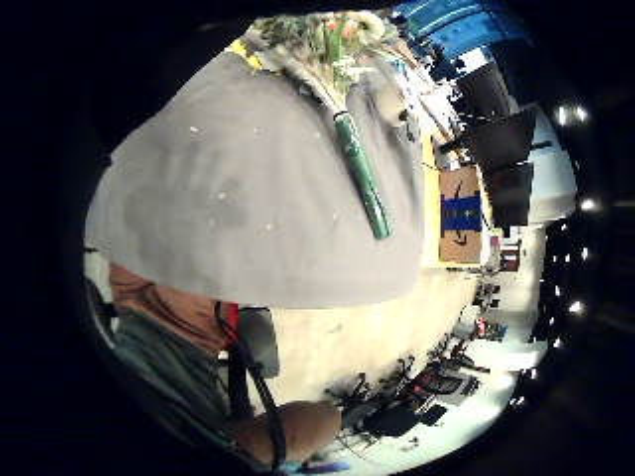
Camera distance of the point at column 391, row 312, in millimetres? ~1022 millimetres.
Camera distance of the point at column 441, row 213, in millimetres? ~492 millimetres.
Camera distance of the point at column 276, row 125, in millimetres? ~193 millimetres.
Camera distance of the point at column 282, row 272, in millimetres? ~187 millimetres.
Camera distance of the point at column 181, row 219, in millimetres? ~135 millimetres.
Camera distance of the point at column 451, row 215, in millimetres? ~450 millimetres.
